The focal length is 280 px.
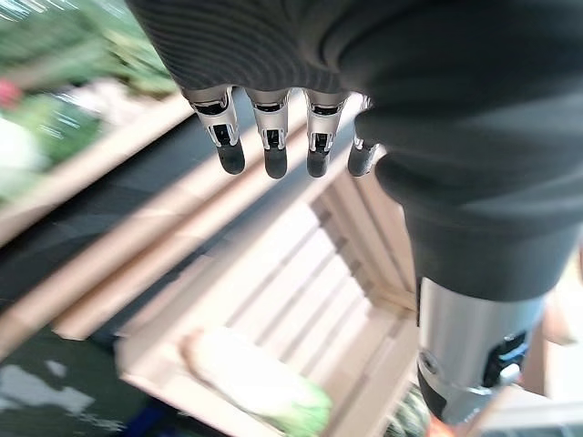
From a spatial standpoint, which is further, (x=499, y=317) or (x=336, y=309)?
(x=336, y=309)

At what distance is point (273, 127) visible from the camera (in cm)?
15.1

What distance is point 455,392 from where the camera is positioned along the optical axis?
0.102 meters

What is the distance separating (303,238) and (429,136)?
1.570 ft

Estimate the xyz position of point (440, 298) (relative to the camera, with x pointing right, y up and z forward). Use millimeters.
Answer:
(41, -18, 83)

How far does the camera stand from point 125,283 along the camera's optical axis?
0.856ft

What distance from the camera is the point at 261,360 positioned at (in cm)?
42.9

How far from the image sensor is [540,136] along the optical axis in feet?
0.157

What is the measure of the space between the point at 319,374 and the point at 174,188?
531 millimetres

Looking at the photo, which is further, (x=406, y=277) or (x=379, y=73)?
(x=406, y=277)

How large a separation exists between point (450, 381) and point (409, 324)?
56.1 centimetres

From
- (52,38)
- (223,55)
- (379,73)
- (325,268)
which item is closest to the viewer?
(379,73)

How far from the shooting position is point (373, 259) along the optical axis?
0.636 m

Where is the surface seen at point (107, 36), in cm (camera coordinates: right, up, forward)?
(-18.1, 19.1, 27.1)

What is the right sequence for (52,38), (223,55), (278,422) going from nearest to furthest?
(223,55)
(52,38)
(278,422)

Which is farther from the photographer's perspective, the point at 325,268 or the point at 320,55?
the point at 325,268

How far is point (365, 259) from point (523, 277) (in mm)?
587

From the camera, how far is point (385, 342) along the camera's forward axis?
61.0 cm

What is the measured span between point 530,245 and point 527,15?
44mm

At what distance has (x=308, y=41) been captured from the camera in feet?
0.200

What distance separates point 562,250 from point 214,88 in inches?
4.29

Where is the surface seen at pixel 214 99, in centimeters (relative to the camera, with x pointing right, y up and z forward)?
(-3.2, 5.2, 10.9)

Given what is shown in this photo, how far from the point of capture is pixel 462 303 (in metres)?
0.079
